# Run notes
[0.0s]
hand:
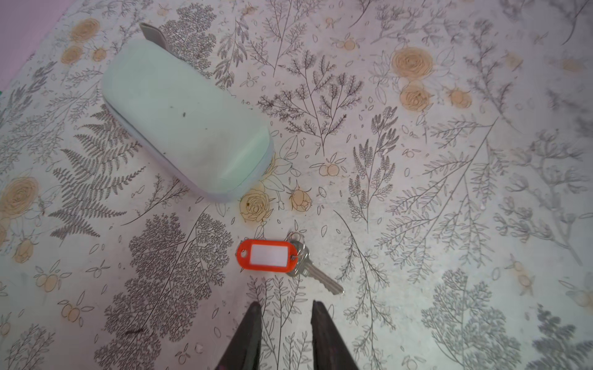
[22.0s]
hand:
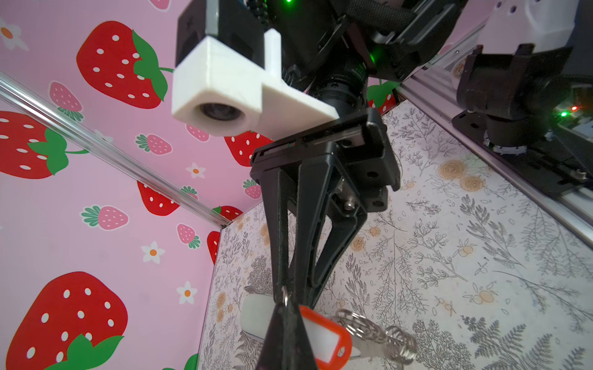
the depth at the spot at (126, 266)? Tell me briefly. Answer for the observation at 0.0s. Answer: Around 0.174m.
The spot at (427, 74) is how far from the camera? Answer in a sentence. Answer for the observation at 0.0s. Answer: It's 0.203m away.
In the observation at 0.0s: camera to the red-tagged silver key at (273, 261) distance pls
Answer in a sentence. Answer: I'd say 0.161m.
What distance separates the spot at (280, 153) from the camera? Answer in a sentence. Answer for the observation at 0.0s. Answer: The depth is 0.192m.
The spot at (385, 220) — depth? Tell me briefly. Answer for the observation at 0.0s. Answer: Close to 0.166m.
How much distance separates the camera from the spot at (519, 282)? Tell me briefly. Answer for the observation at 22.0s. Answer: Estimated at 0.245m.
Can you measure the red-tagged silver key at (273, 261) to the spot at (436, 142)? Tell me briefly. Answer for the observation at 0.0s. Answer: roughly 0.169m
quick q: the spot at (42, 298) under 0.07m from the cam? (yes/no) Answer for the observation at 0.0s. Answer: No.
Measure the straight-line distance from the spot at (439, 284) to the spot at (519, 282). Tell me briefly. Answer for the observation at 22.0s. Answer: Approximately 0.080m.
